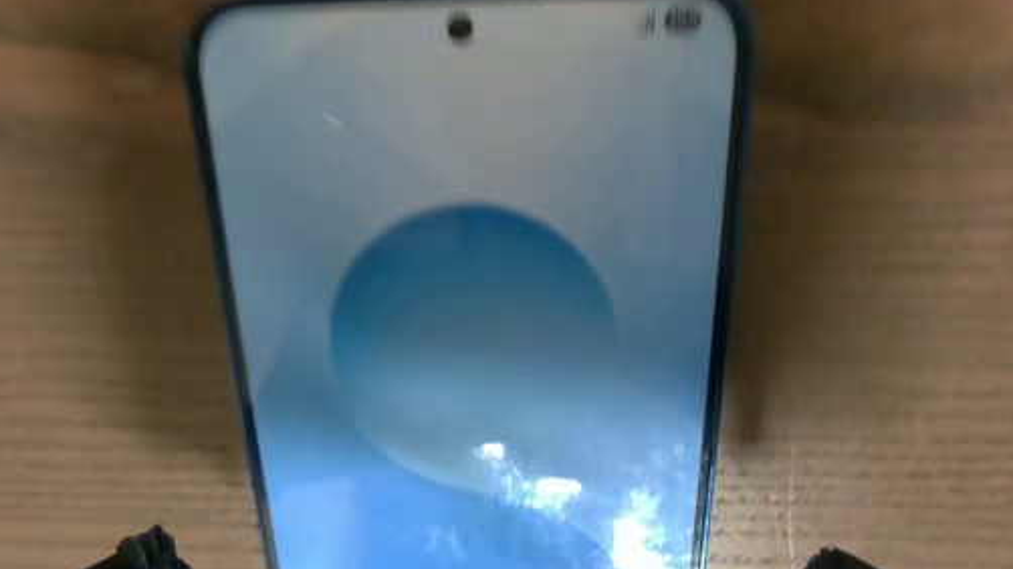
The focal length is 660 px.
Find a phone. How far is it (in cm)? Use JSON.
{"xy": [469, 146], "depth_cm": 9.0}
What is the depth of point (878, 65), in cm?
9.2
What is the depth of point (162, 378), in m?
0.113
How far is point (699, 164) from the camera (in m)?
0.091
